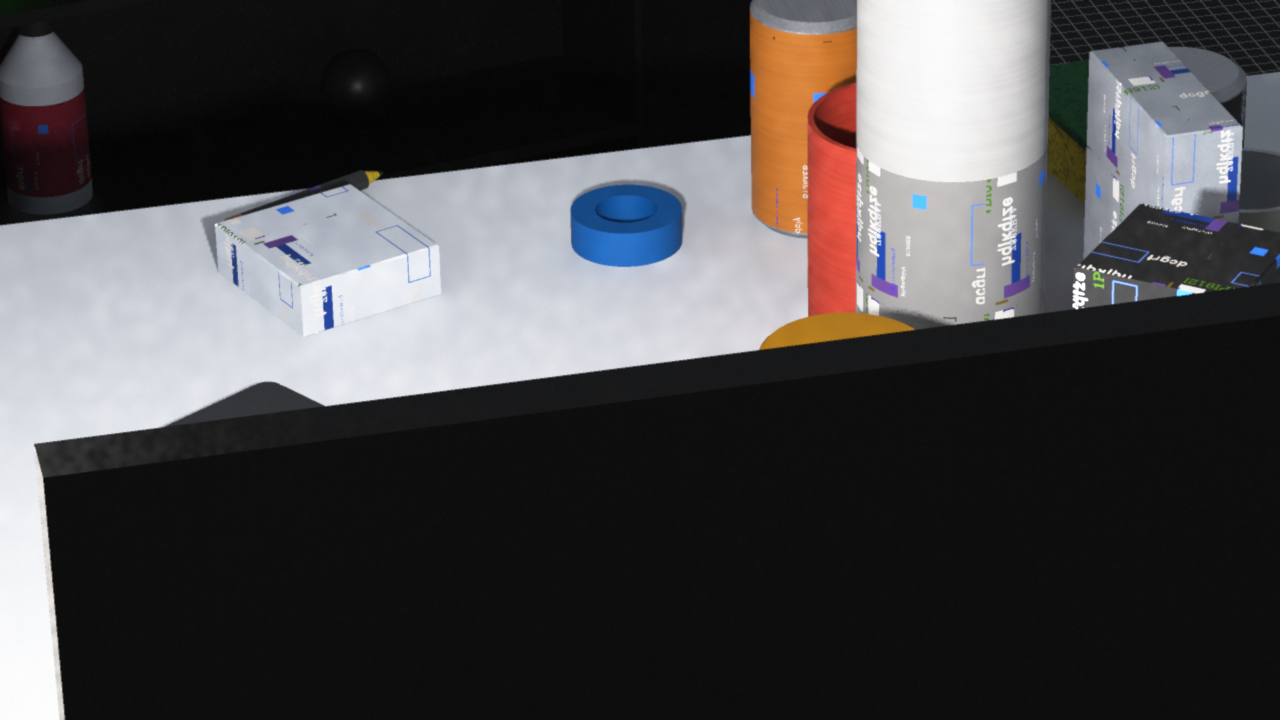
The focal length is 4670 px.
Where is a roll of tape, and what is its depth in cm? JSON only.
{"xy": [626, 225], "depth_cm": 239.0}
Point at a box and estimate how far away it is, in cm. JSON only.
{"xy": [328, 259], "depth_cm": 234.1}
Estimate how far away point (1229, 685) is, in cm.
141.5
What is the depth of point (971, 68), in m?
2.089
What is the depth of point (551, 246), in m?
2.413
